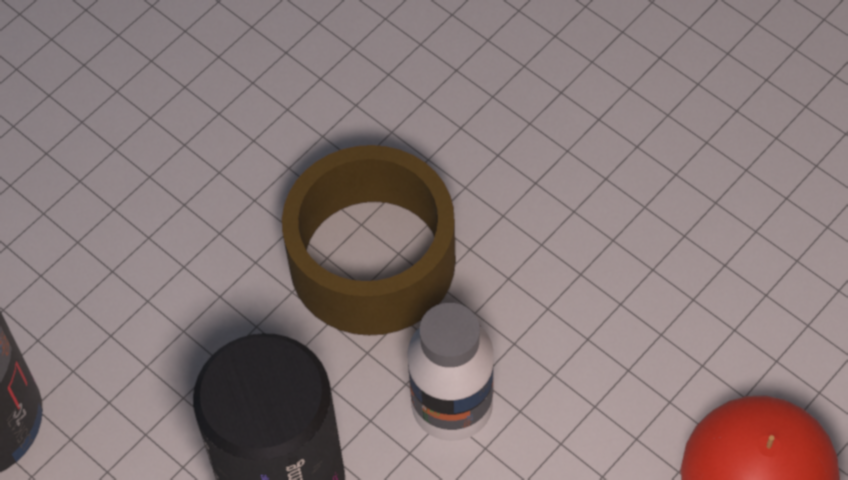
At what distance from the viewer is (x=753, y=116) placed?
1.125m

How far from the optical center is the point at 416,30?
3.808 feet

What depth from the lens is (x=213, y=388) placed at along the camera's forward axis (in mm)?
917

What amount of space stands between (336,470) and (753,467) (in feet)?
0.682

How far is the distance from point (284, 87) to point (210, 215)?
9.5 centimetres

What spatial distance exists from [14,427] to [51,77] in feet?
0.808

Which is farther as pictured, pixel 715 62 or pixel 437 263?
pixel 715 62

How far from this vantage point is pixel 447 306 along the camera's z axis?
96.9 cm

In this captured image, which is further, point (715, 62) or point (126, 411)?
point (715, 62)

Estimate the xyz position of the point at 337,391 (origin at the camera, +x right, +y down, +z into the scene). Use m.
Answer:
(-0.047, 0.082, 1.048)

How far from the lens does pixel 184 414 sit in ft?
3.424

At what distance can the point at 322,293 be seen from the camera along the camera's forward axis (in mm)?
1033

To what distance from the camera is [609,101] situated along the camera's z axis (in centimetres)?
113.3

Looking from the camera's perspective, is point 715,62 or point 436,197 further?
point 715,62

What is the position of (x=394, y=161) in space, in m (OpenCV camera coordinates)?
(-0.016, -0.043, 1.061)

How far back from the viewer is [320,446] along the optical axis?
3.036 ft

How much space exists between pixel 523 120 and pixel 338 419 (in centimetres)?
21.6

